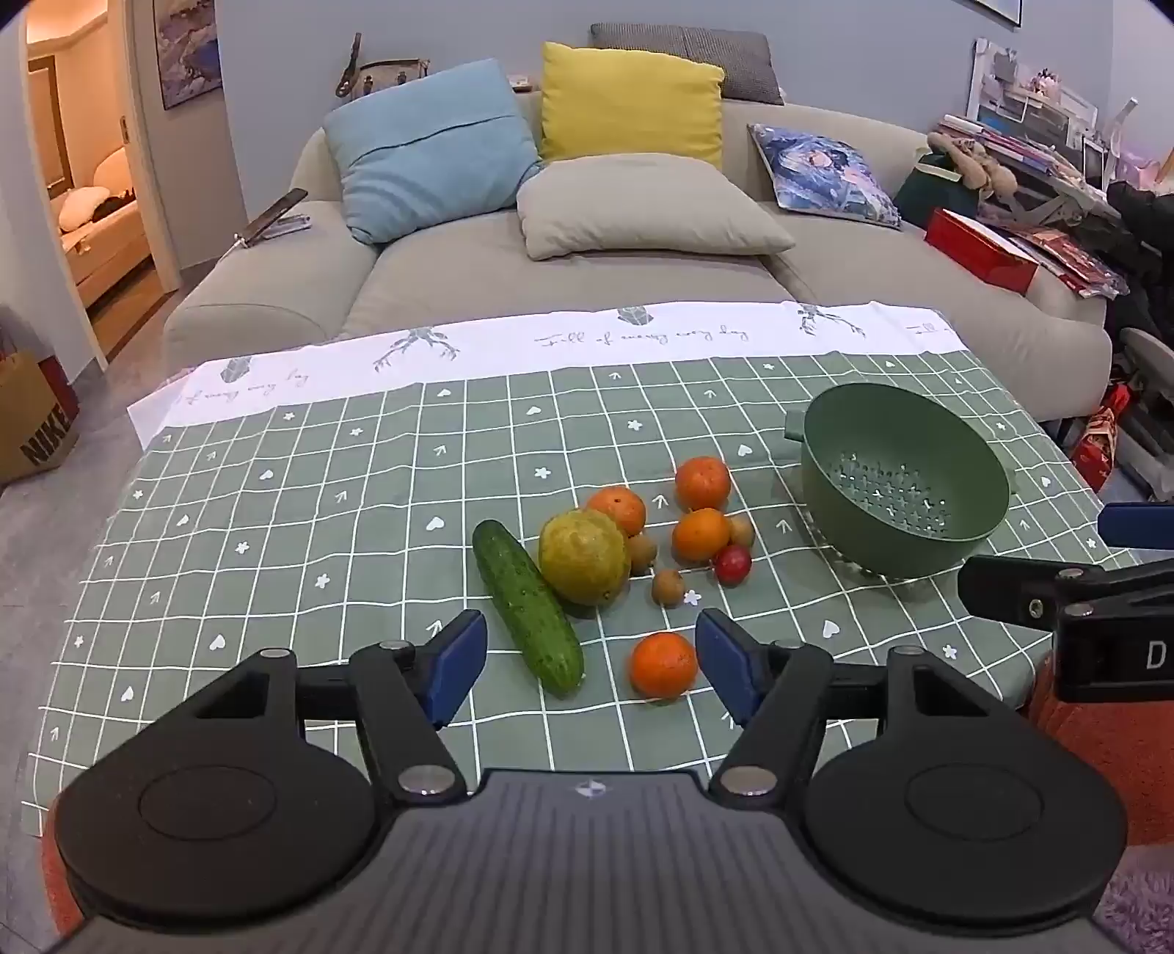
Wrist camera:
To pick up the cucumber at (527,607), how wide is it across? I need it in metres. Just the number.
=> 0.038
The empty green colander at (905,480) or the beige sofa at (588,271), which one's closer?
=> empty green colander
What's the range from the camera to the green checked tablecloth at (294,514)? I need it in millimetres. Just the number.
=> 454
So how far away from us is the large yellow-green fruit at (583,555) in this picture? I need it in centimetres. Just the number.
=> 35.9
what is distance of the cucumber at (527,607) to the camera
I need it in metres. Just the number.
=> 0.353
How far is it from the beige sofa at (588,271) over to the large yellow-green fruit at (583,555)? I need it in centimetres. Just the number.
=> 58.7
